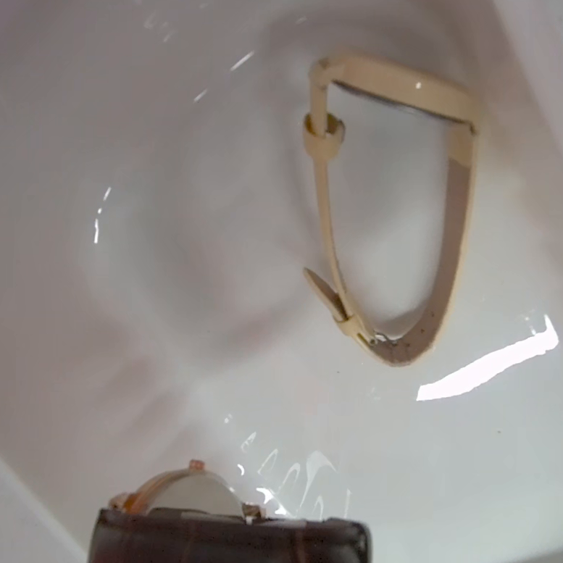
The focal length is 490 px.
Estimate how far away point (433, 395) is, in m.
0.17
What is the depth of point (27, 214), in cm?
17.5
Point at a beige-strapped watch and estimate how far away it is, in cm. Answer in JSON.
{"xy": [367, 74], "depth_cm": 10.6}
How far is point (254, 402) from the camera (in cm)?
18.9
